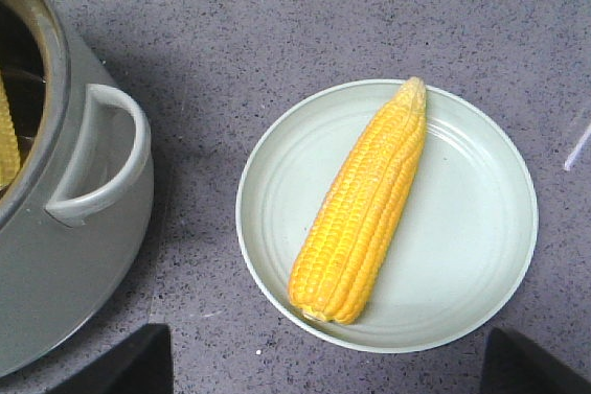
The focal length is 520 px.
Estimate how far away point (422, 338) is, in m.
0.320
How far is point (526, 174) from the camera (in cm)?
34.9
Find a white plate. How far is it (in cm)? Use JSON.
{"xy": [459, 255], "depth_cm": 35.0}
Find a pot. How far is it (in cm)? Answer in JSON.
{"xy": [75, 208], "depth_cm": 24.8}
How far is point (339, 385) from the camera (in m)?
0.330
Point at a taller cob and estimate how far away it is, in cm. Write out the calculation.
Location: (343, 253)
Endpoints: (332, 185), (401, 212)
Apparent size = sqrt((401 - 332)^2 + (212 - 185)^2) = 74 px
Real size: about 4.6 cm
Distance from the camera = focal length * real size / apparent size = 520 * 4.6 / 74 = 32.3 cm
